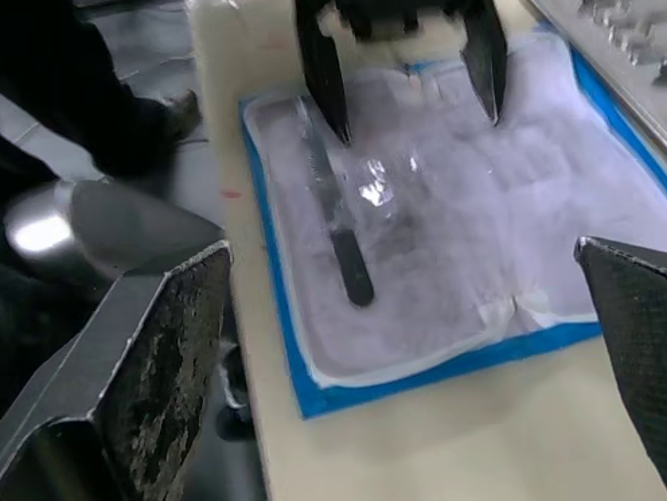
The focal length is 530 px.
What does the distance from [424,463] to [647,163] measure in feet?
0.574

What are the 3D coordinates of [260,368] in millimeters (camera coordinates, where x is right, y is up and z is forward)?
(-28, -46, 210)

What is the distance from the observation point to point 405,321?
210 millimetres

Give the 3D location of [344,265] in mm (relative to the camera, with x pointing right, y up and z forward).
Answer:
(5, -6, 223)

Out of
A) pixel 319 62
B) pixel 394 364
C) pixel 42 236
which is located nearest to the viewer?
pixel 394 364

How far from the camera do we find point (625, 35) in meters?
0.294

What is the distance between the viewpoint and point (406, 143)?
0.259 meters

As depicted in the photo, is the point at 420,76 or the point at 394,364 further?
the point at 420,76

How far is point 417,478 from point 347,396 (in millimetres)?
37

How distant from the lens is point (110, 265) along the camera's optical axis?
36.5 centimetres

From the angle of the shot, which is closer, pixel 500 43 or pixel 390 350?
pixel 390 350

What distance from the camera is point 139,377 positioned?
0.215 ft

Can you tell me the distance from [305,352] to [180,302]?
137 millimetres

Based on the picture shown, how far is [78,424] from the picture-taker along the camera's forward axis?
2.27 inches

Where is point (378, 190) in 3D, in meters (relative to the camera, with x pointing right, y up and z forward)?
(0.021, 0.028, 0.244)

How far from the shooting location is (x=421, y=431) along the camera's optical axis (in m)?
0.192

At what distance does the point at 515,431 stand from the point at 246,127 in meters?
0.191

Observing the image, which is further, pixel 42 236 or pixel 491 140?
pixel 42 236

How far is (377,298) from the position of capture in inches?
8.48

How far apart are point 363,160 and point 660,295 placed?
190mm

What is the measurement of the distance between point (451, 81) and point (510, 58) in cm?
3.7

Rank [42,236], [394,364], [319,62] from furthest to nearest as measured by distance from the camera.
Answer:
[42,236]
[319,62]
[394,364]

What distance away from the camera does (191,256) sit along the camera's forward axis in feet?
0.276
